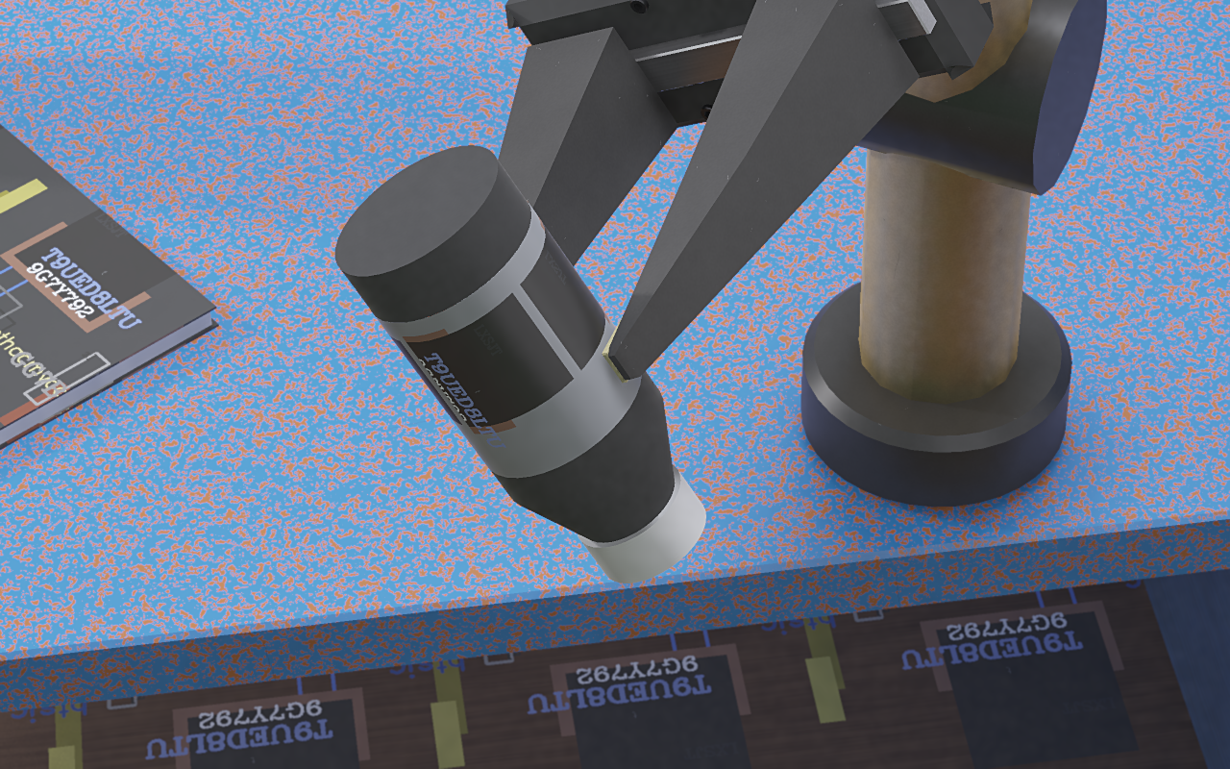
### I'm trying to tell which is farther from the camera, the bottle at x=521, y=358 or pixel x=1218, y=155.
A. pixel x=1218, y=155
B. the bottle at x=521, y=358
A

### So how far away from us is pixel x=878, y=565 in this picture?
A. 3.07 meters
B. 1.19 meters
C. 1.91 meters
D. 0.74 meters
B

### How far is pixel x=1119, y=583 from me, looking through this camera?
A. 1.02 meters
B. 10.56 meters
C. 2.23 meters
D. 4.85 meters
C

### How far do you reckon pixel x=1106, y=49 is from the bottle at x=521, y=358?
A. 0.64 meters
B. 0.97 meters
A

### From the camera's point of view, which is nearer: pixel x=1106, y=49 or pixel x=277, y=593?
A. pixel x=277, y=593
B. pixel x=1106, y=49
A

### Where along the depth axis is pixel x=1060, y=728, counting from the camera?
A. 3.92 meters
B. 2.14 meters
B

